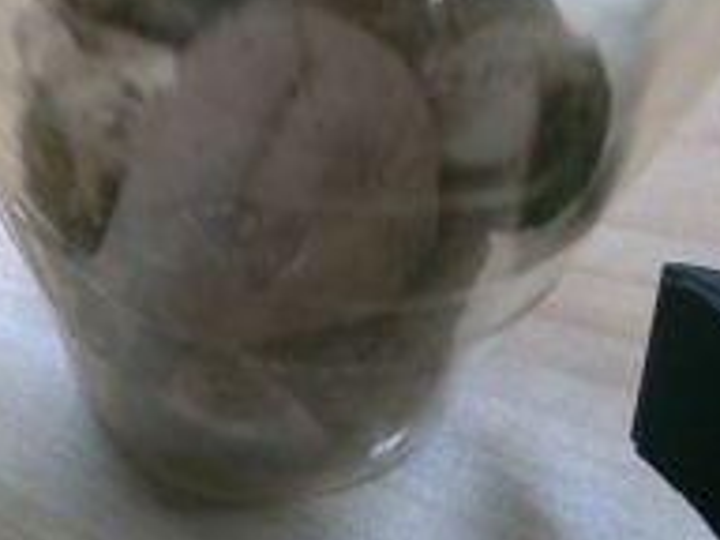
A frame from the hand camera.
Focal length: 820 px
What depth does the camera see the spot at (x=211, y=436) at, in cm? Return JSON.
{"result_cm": 10.5}
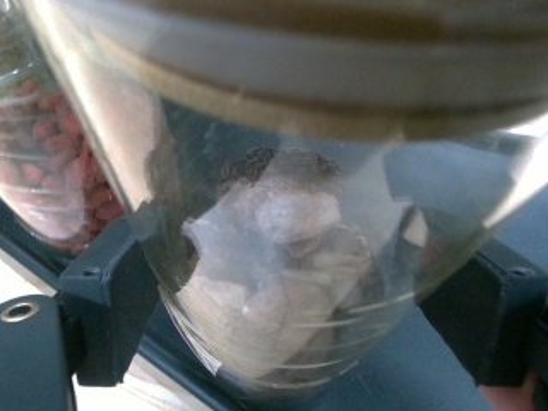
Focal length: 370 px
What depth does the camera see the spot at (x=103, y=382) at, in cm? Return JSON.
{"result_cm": 7.0}
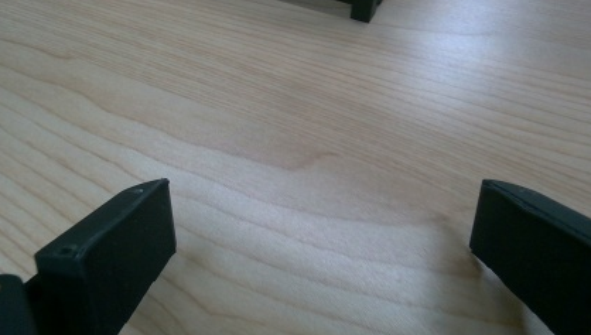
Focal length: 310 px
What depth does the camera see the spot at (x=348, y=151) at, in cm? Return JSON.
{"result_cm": 11.7}
